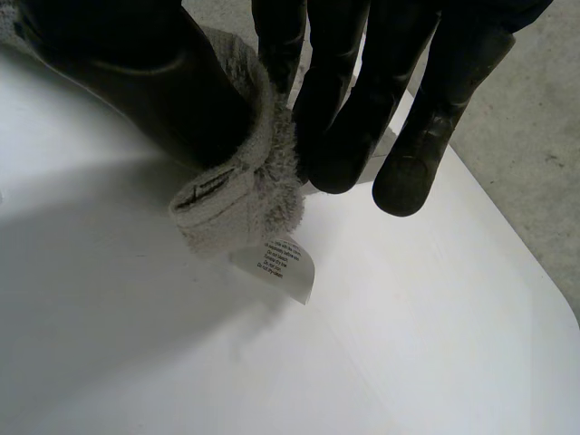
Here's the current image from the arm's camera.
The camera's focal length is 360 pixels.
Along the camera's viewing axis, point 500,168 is 603 mm out.
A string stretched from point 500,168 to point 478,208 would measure 120 mm.
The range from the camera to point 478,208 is 539 mm.
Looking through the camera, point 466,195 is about 537 mm away.
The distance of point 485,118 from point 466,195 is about 158 mm.
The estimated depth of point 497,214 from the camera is 597 mm.
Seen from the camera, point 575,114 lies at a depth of 532 mm.
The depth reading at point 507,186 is 605 mm.
